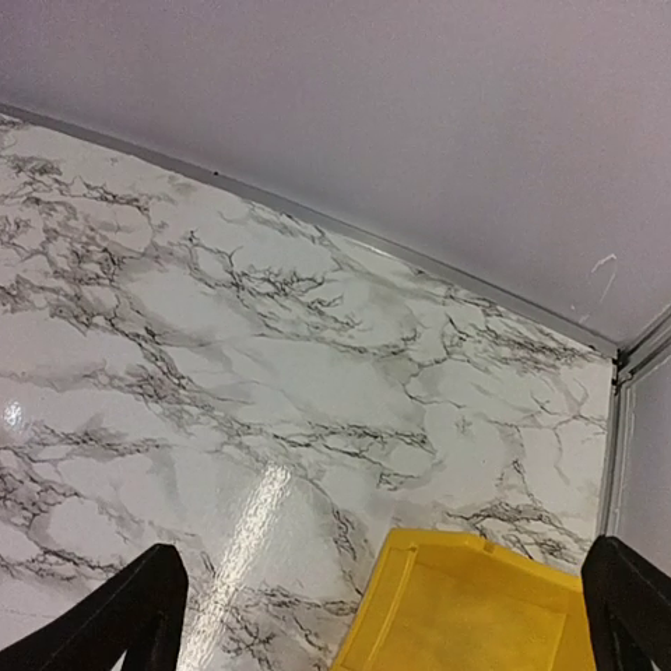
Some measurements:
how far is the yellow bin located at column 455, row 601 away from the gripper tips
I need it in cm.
27 cm
